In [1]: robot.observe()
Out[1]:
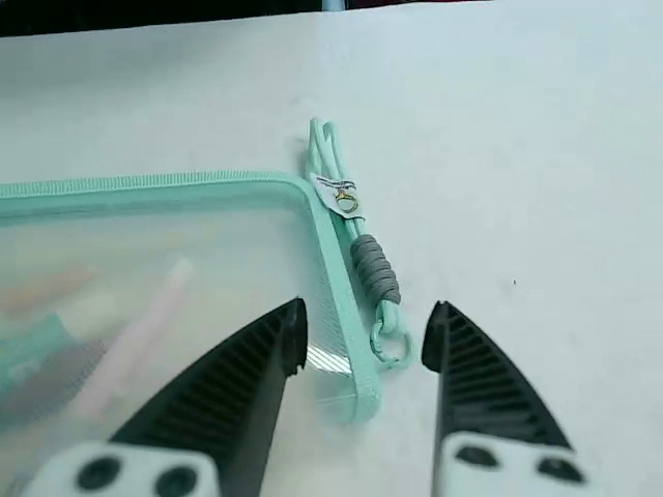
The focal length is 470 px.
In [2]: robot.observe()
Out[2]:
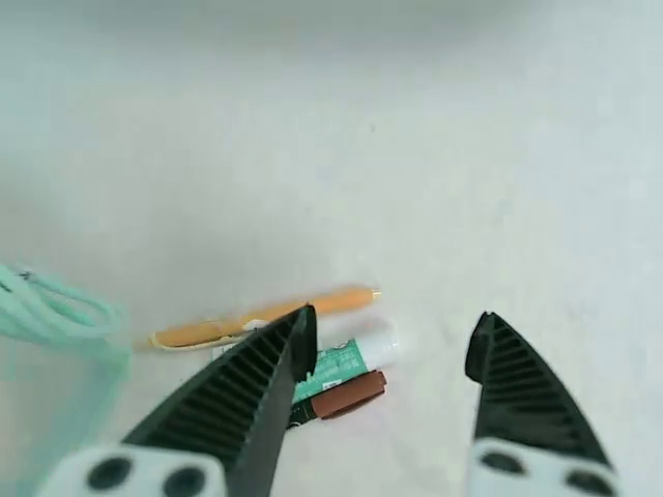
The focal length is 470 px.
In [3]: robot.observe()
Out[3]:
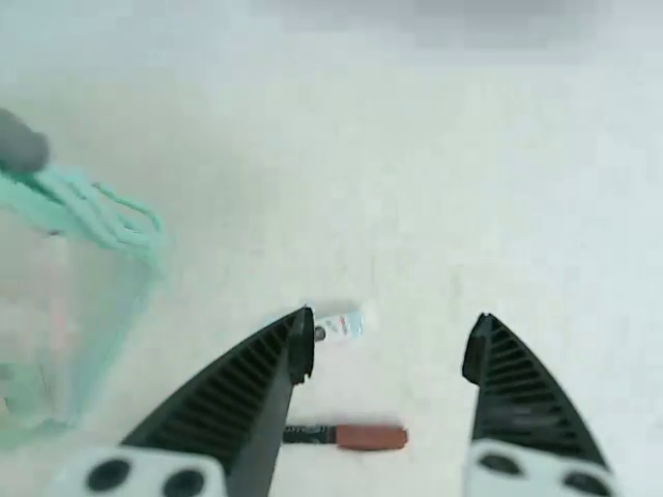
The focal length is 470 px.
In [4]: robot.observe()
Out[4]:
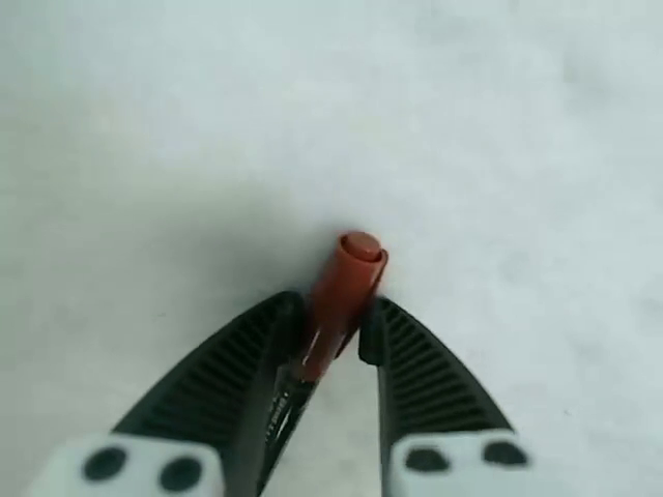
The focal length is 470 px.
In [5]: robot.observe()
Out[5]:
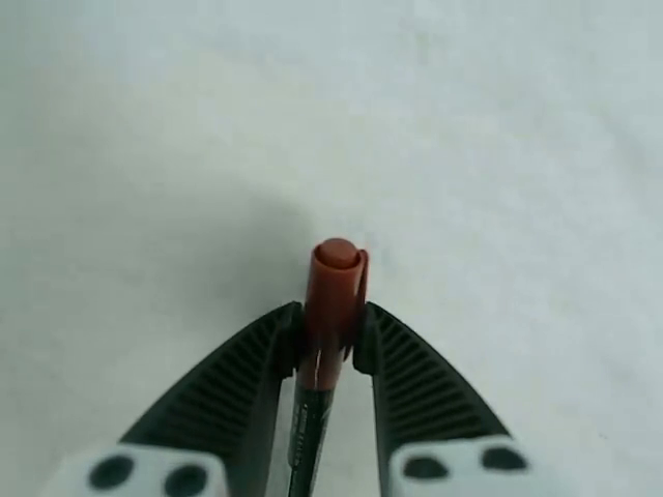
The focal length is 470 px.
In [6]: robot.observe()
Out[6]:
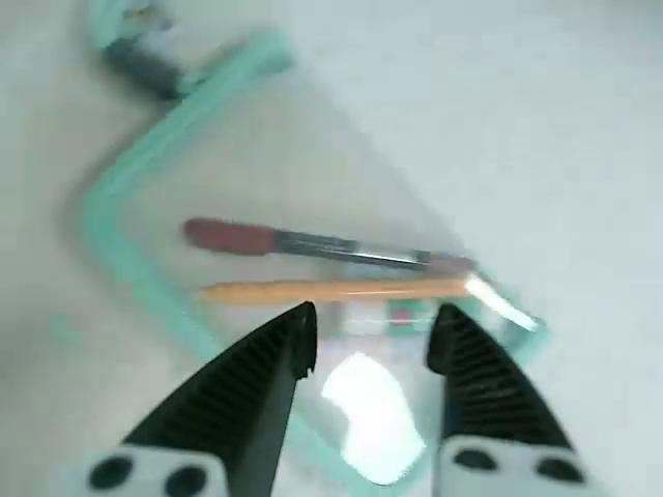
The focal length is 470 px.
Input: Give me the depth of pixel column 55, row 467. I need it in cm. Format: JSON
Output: {"estimate_cm": 22.3}
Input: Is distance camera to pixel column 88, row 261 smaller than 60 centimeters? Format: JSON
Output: {"estimate": true}
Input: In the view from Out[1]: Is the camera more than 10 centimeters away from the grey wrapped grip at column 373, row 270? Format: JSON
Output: {"estimate": true}
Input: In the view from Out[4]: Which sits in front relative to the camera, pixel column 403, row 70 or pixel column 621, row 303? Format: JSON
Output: {"estimate": "pixel column 403, row 70"}
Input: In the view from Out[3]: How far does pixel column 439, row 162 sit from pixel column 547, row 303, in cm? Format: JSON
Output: {"estimate_cm": 11.0}
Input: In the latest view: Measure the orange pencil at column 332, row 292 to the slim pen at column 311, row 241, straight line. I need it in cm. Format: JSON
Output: {"estimate_cm": 3.0}
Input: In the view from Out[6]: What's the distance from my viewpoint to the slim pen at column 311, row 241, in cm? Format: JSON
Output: {"estimate_cm": 25.3}
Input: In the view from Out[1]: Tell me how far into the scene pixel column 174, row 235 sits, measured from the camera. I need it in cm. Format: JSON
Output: {"estimate_cm": 24.4}
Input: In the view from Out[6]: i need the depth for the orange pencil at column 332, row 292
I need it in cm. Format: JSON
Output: {"estimate_cm": 25.2}
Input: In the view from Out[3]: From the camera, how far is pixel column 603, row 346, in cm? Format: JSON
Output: {"estimate_cm": 29.2}
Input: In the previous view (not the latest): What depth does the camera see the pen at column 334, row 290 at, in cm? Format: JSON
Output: {"estimate_cm": 11.7}
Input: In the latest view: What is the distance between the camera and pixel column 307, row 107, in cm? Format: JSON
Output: {"estimate_cm": 25.8}
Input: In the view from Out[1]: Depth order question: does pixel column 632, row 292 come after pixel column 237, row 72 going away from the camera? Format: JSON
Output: {"estimate": false}
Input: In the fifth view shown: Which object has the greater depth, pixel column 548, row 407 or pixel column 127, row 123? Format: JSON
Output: {"estimate": "pixel column 548, row 407"}
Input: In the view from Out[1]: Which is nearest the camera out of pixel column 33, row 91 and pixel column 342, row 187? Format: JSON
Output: {"estimate": "pixel column 342, row 187"}
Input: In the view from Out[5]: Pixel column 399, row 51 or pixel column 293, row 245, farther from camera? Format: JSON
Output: {"estimate": "pixel column 293, row 245"}
